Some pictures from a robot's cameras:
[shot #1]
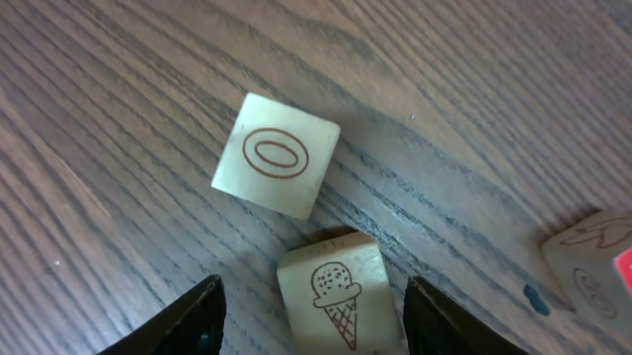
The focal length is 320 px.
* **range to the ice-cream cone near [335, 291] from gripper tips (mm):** 9
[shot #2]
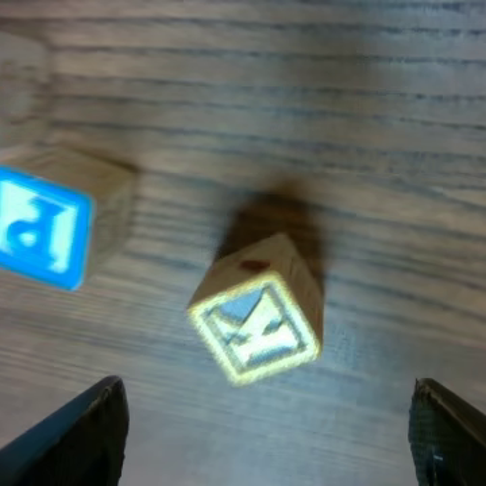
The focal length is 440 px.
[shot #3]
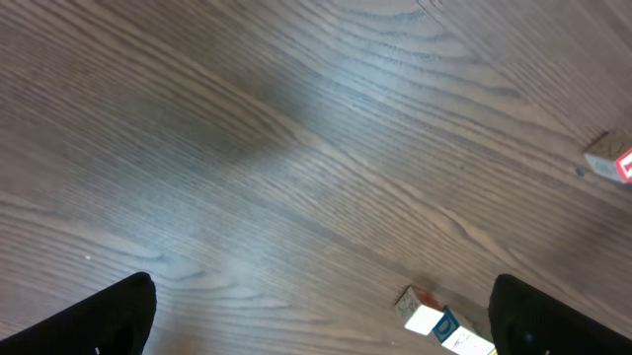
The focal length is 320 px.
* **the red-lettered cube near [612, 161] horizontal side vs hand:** right
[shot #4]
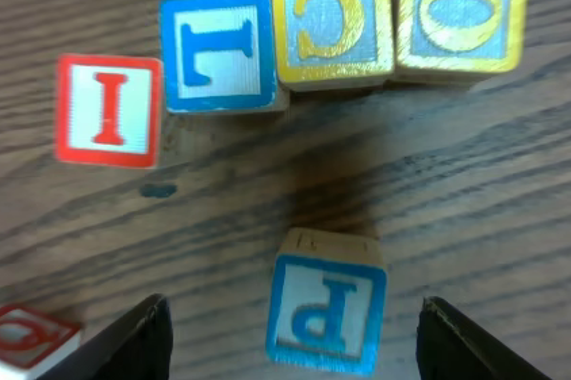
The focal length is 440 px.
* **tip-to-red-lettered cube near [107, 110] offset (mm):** 50 left, then 34 up, then 41 forward
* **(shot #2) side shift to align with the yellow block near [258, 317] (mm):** 2 left
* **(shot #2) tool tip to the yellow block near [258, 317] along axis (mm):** 28
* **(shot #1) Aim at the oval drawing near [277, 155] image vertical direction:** up
